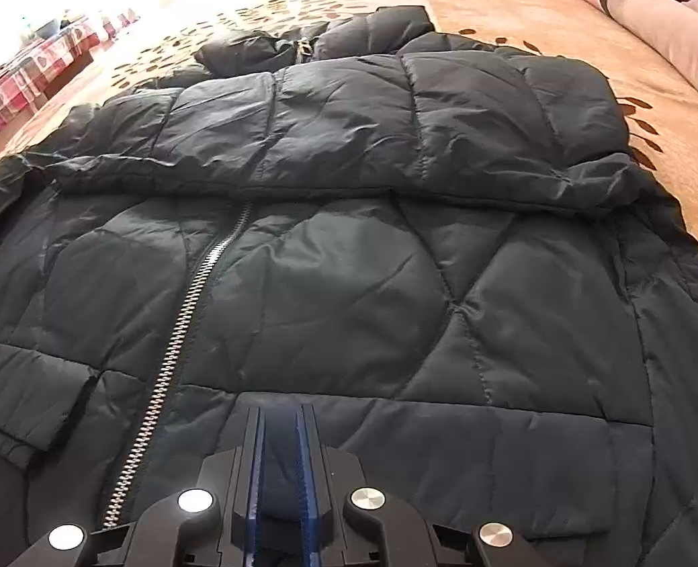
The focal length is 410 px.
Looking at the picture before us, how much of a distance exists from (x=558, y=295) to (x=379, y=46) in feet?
0.952

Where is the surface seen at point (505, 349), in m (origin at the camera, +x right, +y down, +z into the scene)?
(0.060, 0.023, 0.149)

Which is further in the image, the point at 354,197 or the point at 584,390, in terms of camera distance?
the point at 354,197

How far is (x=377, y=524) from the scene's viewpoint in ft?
0.212

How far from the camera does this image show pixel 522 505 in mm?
107

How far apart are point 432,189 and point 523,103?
106 millimetres

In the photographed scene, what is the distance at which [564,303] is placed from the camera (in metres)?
0.160

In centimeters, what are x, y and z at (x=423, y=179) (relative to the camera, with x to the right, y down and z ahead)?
(3.9, -5.3, 20.5)

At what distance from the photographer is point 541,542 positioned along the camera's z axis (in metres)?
0.100

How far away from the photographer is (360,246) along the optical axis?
0.618 feet

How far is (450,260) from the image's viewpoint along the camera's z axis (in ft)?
0.602

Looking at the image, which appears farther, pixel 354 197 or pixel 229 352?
pixel 354 197

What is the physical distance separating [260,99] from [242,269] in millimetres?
155

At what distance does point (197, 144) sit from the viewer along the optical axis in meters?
0.248

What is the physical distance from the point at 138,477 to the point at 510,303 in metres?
0.161

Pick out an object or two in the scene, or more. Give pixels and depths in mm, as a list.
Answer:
- chest [345,129]: 231 mm
- beige leaf-patterned cover [547,28]: 440 mm
- dark blue quilted jacket [345,283]: 171 mm

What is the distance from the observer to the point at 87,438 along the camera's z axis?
134mm

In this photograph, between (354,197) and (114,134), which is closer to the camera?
(354,197)
